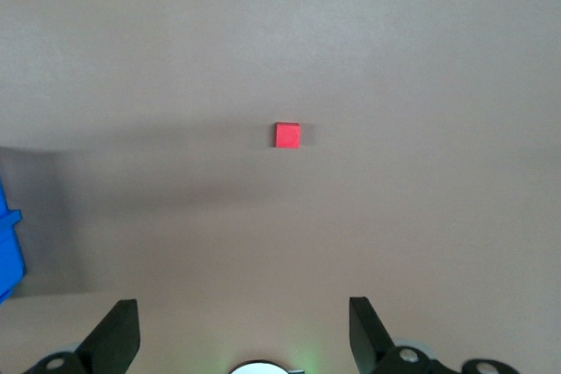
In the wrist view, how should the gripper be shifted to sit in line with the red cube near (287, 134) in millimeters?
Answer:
45 mm to the right; 74 mm up
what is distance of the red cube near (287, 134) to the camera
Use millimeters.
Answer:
548 mm
